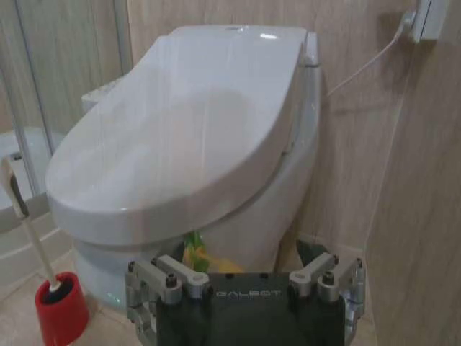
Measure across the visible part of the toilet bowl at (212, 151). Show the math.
Actual span ≈ 56.8 cm
Endpoints: (47, 194), (317, 125)
Span in pixels = √((317 − 47)² + (194 − 125)²) = 279 px
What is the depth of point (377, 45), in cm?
72.0
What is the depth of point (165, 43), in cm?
59.2
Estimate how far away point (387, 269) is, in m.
0.67
